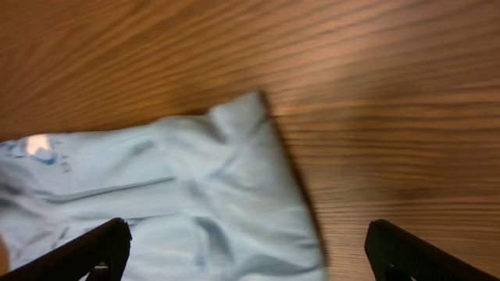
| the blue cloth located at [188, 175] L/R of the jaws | left |
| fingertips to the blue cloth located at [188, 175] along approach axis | 16 cm |
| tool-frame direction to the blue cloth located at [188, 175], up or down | down |
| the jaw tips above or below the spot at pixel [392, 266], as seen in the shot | above |
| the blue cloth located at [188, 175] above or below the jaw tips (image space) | above |
